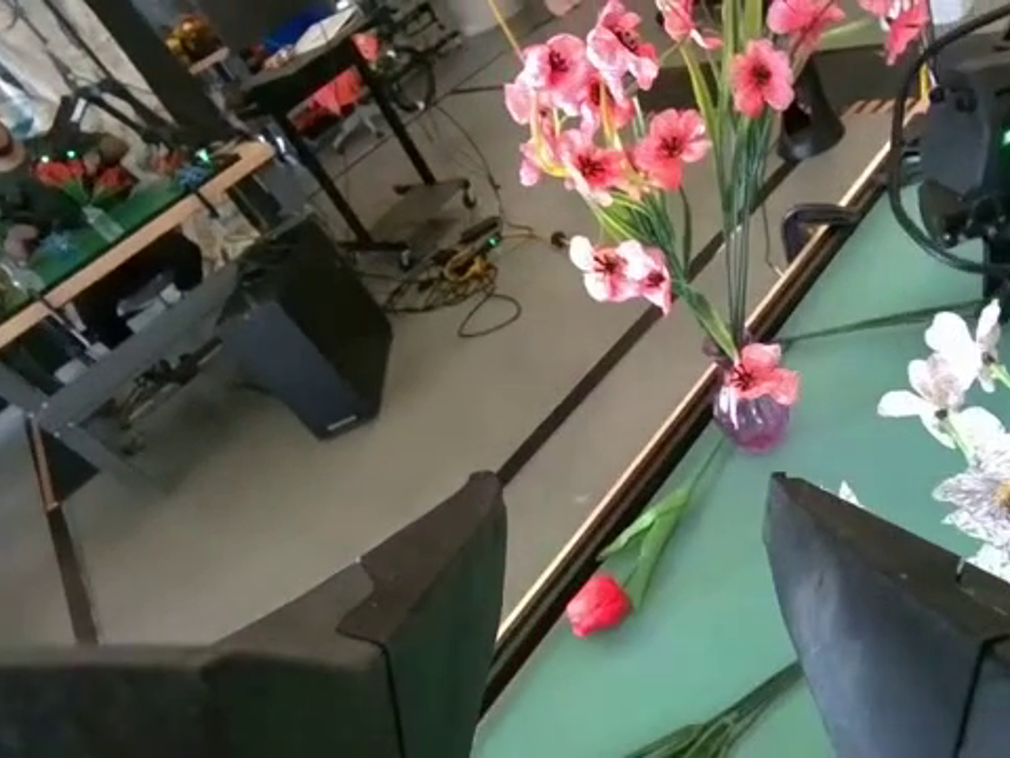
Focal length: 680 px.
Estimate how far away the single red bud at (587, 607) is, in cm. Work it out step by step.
True size: about 4.6 cm
Edge pixels: (566, 617), (624, 592)
Size in pixels = sqrt((624 - 566)^2 + (617 - 592)^2) = 63 px
Distance from the camera = focal length * true size / size in pixels = 680 * 4.6 / 63 = 49.7 cm
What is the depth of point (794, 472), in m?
0.539
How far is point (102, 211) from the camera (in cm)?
244.8
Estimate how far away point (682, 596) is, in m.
0.501
